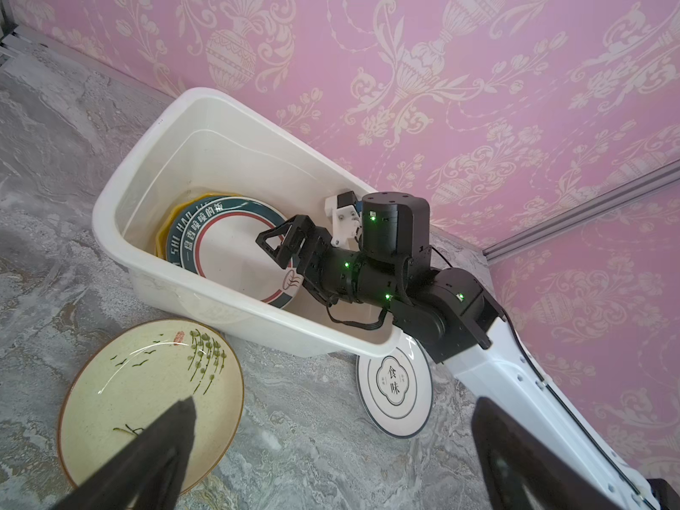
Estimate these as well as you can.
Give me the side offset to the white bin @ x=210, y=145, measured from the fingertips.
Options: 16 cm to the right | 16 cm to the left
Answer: 16 cm to the left
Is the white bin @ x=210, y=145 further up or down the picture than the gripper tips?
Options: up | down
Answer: up
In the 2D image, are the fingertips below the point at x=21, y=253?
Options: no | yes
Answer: yes
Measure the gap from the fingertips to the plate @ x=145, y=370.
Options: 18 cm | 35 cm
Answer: 35 cm
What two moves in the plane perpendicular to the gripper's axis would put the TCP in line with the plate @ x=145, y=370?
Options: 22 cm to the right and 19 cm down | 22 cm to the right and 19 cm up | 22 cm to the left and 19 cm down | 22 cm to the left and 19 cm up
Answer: 22 cm to the left and 19 cm down
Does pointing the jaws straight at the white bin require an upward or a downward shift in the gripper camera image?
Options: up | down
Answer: up
